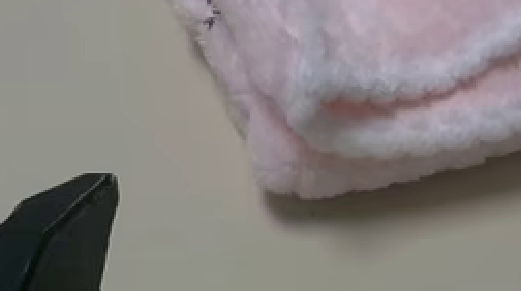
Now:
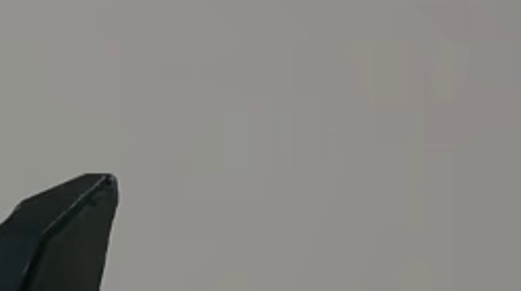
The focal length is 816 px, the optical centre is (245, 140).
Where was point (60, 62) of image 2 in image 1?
out of view
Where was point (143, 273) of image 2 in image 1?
[179, 149]
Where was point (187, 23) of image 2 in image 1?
out of view
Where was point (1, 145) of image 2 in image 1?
[16, 14]
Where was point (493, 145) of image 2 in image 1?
out of view
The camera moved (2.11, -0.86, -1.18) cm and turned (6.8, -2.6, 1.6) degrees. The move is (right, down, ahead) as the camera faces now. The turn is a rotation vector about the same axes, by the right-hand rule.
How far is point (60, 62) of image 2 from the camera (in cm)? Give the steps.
In image 1: out of view, so can't triangulate
Depth by eye ≈ 30.6 cm
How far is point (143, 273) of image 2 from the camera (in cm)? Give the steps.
In image 1: (179, 149)
Lens distortion: small
With the camera's turn undone = (179, 149) rotated by (-6.8, 2.6, -1.6) degrees = (217, 248)
Parallax in x = 217 - 143 = 74 px
Pixels from centre = 217 - 245 = -28 px
Depth = (focal length * move right - pixels from centre * move ahead) / parallax = (816 * 2.11 - (-28) * (-1.18)) / 74 = (1721.76 - 33.04) / 74 = 1688.72 / 74 = 22.8 cm
